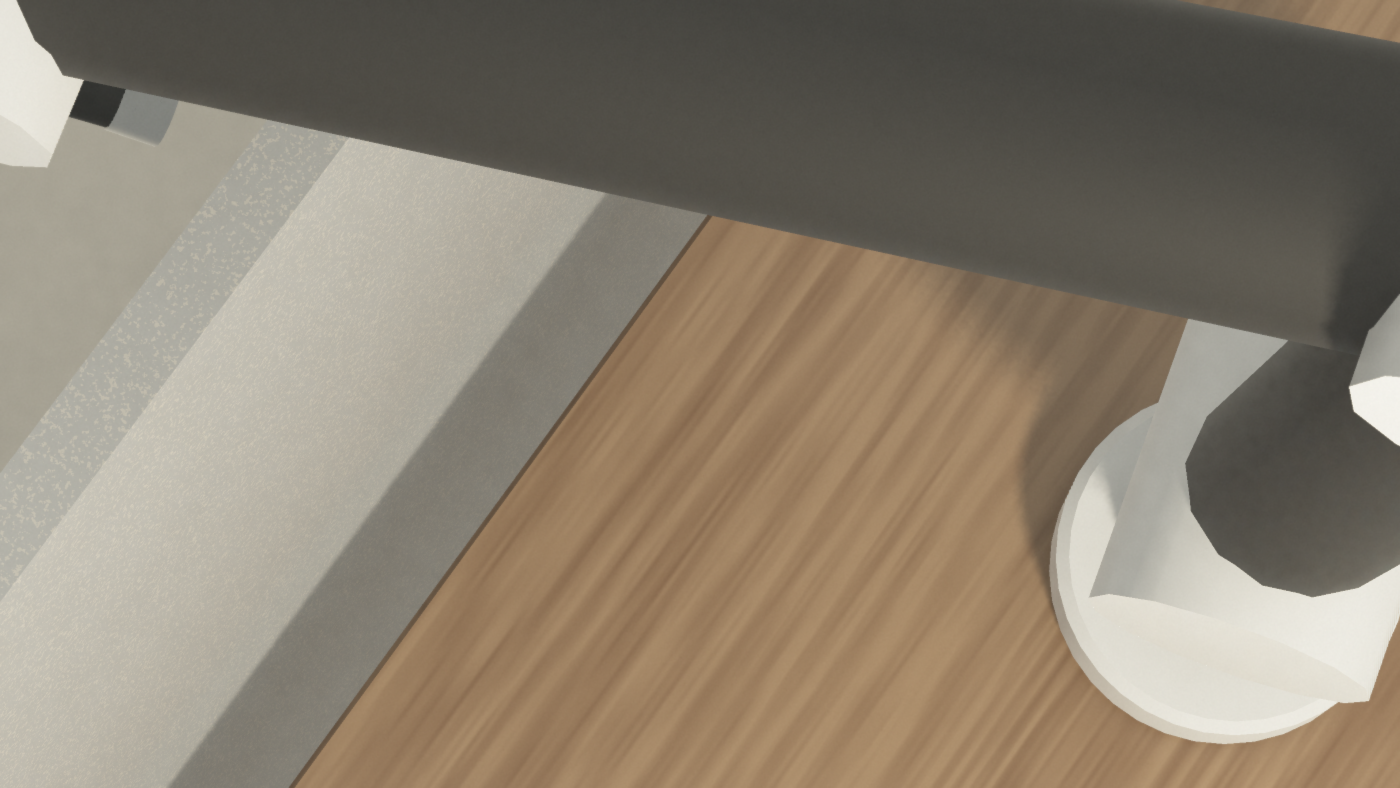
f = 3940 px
How far apart, point to point, are the point at (x=767, y=742) and the point at (x=1330, y=403) in m? -> 0.40
The point at (x=149, y=134) is how far from the point at (x=745, y=160) in m? -> 0.44
How far back from the lens is the point at (x=1211, y=736) in m? -> 1.29
